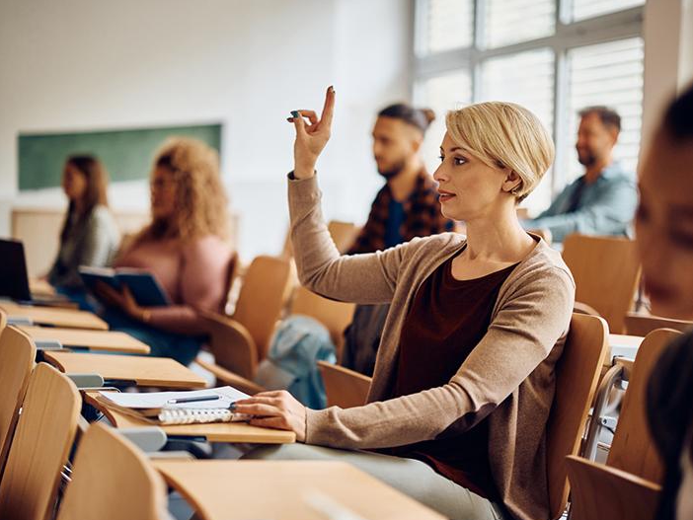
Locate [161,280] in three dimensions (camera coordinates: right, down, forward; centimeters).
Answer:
(-87, 10, 429)

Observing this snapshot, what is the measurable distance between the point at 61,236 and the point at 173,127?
2.53 metres

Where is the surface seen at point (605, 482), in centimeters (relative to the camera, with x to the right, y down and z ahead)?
(46, 39, 160)

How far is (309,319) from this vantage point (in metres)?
3.87

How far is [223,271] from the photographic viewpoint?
432 cm

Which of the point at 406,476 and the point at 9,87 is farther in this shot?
the point at 9,87

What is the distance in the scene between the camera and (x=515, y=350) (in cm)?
187

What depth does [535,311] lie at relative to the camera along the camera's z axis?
191 centimetres

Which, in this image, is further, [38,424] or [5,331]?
[5,331]

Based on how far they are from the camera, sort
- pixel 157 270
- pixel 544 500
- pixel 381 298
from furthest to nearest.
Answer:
1. pixel 157 270
2. pixel 381 298
3. pixel 544 500

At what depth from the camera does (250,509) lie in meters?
1.23

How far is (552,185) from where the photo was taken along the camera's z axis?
679 centimetres

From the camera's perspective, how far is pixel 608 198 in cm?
491

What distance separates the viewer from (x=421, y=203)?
3.88 metres

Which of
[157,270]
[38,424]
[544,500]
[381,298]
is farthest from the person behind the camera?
[157,270]

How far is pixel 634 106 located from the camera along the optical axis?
6.00 m

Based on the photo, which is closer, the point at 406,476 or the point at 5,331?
the point at 406,476

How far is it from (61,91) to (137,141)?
28.7 inches

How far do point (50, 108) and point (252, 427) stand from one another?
6356 millimetres

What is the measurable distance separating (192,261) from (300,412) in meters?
2.55

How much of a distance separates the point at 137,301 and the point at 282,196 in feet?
13.6

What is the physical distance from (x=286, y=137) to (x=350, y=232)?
355 centimetres

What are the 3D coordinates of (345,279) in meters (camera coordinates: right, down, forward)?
(0.00, 0.05, 2.36)
